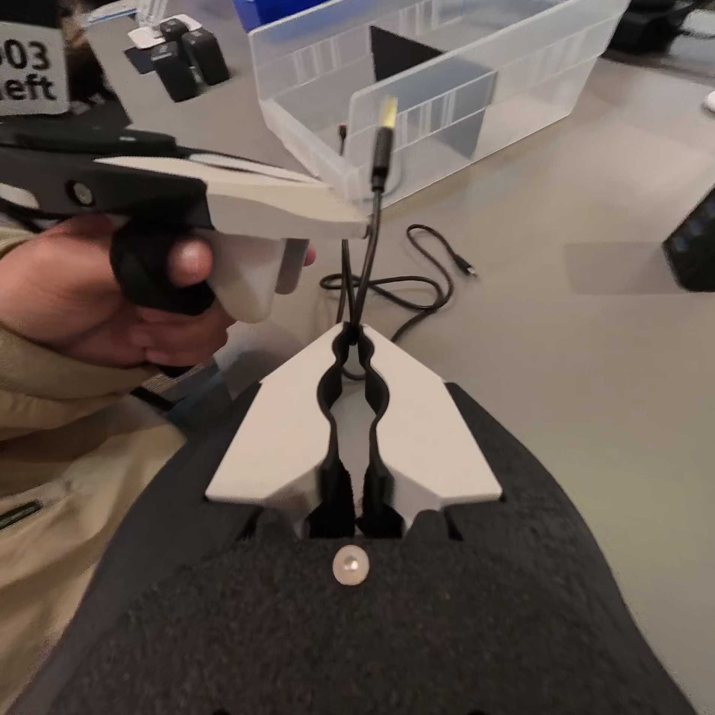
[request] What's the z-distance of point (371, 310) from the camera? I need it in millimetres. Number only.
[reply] 243
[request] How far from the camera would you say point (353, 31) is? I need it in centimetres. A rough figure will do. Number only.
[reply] 33
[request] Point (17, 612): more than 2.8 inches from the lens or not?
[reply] Yes
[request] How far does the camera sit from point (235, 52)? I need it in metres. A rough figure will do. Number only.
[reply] 0.64
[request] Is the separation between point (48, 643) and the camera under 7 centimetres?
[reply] No
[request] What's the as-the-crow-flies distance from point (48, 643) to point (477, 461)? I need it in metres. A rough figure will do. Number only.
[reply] 0.23
